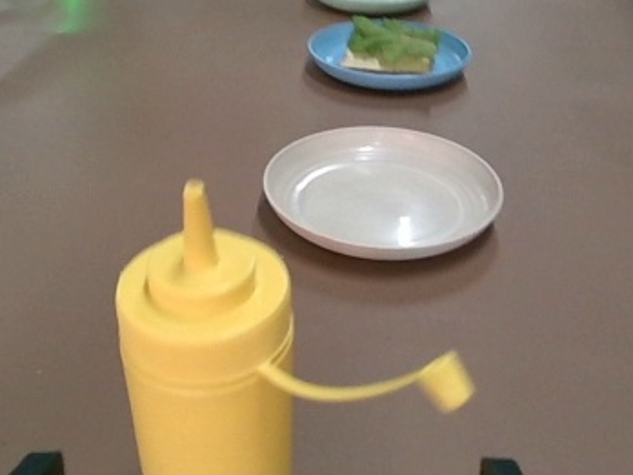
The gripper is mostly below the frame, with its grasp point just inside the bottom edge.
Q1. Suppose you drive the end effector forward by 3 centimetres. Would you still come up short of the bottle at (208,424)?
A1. Yes.

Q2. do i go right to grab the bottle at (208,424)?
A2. No.

